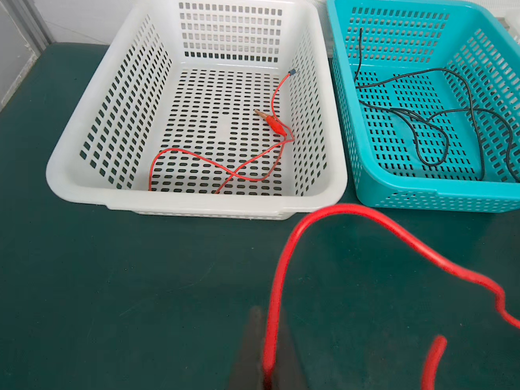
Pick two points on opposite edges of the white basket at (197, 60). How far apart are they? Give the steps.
Physical size ≈ 26.4 cm
Opposite edges: (80, 100), (336, 111)
Size in the image = √((336 - 80)² + (111 - 100)²) = 256 px
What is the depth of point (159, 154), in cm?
36.1
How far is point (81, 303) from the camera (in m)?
0.269
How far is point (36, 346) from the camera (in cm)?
24.7
